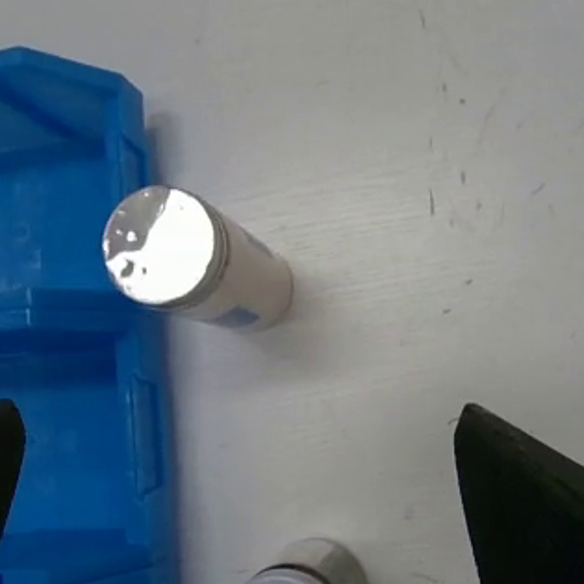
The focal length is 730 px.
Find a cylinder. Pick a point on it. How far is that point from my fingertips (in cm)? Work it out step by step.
Where the fingertips would meet: pixel (236, 416), depth: about 14.9 cm
Cylinder: pixel (178, 258), depth: about 33.6 cm
Ahead = object depth - fingertip depth = 33.6 - 14.9 = 18.7 cm
Right of the fingertips: about -3.5 cm
Down from the fingertips: about -5.2 cm
Straight-line distance = sqrt(ahead^2 + right^2 + down^2) = sqrt(18.7^2 + (-3.5)^2 + (-5.2)^2) = 19.7 cm
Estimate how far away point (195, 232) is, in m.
0.336
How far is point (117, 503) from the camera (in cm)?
49.3
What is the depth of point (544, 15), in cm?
44.9
